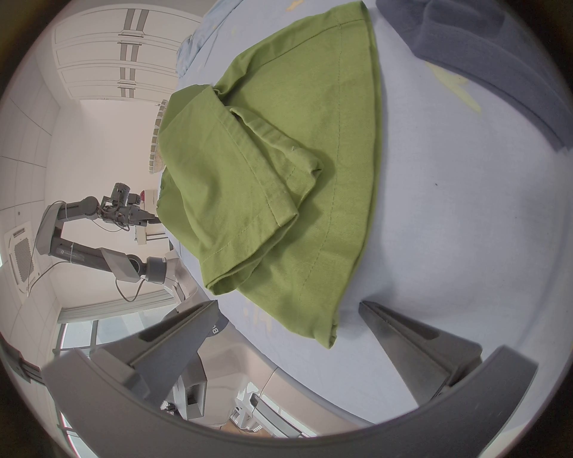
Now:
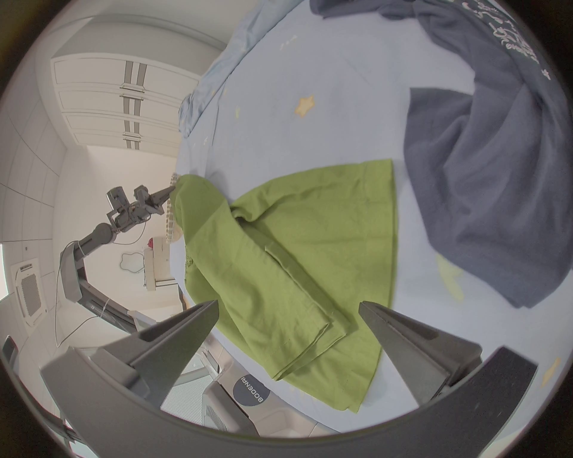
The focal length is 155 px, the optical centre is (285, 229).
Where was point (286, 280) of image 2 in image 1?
[247, 133]
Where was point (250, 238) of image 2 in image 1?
[218, 104]
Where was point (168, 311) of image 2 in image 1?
hidden
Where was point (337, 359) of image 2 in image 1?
[302, 236]
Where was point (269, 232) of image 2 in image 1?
[240, 100]
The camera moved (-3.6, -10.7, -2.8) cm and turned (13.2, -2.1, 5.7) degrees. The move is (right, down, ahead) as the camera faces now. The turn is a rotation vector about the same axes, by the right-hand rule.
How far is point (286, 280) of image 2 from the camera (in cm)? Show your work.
Match in image 1: (247, 133)
Lens distortion: too large to triangulate
Depth by eye ~ 16.5 cm
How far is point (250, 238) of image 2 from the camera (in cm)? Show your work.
Match in image 1: (218, 104)
Lens distortion: too large to triangulate
Depth by eye ~ 19.0 cm
